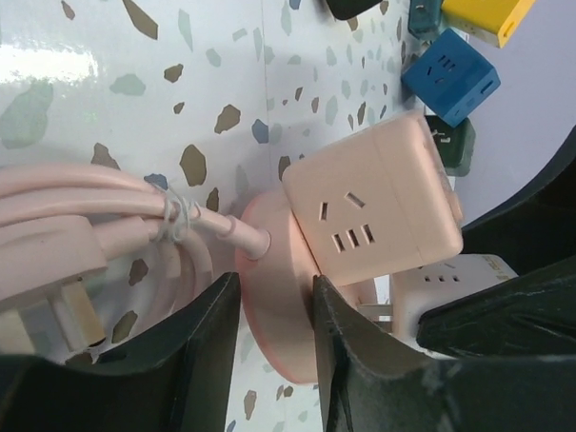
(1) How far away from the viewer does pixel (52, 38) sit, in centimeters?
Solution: Roughly 11.6 centimeters
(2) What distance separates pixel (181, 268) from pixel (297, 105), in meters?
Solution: Roughly 0.123 meters
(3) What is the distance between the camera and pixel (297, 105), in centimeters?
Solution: Roughly 22.7 centimeters
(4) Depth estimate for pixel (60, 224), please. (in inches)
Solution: Roughly 4.0 inches
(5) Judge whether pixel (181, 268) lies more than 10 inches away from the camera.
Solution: No
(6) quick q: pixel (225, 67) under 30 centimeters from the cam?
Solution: Yes
